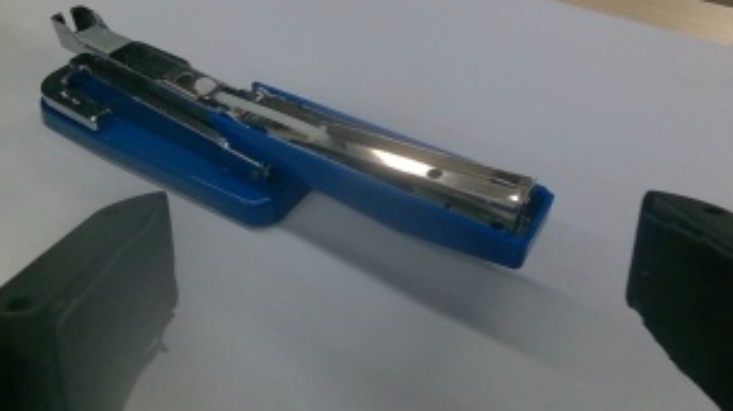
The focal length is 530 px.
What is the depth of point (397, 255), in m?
0.177
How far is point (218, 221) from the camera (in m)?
0.189
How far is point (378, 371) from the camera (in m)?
0.148
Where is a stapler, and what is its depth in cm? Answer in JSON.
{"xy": [291, 146], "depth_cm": 16.9}
